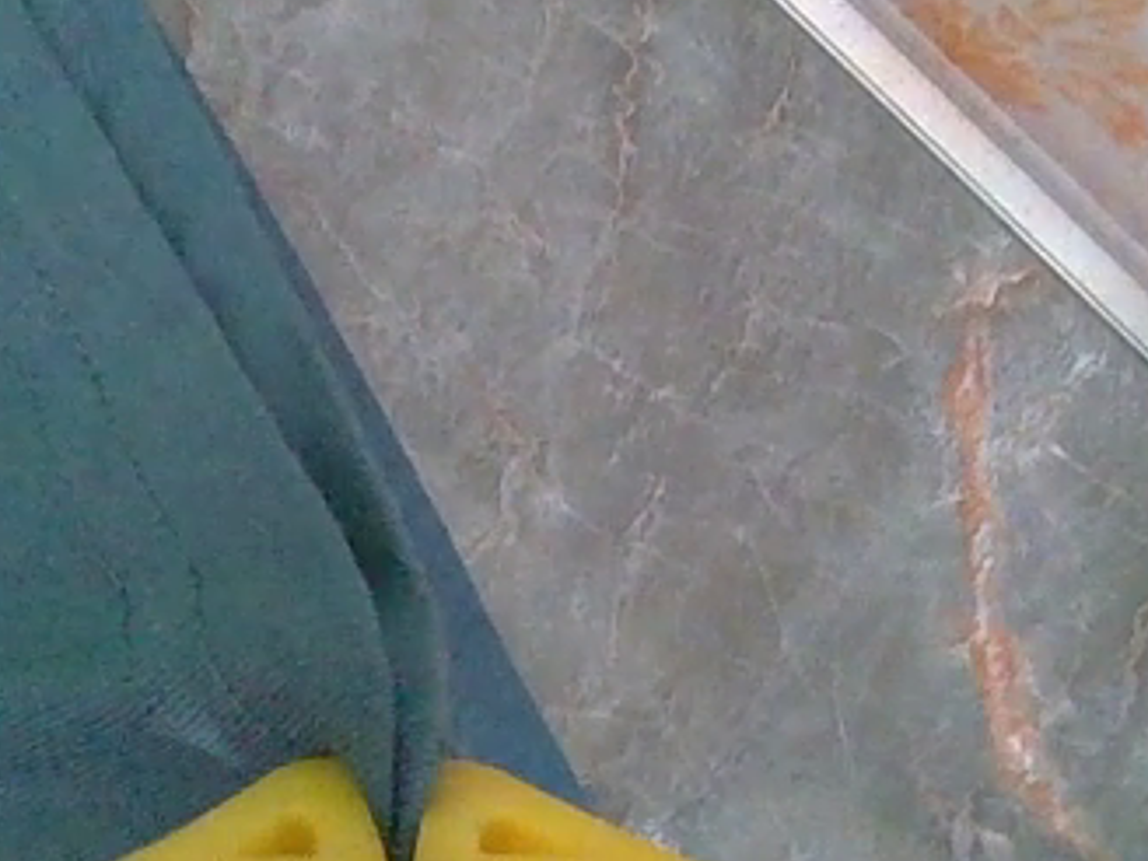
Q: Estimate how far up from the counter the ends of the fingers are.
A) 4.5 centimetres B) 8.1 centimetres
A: B
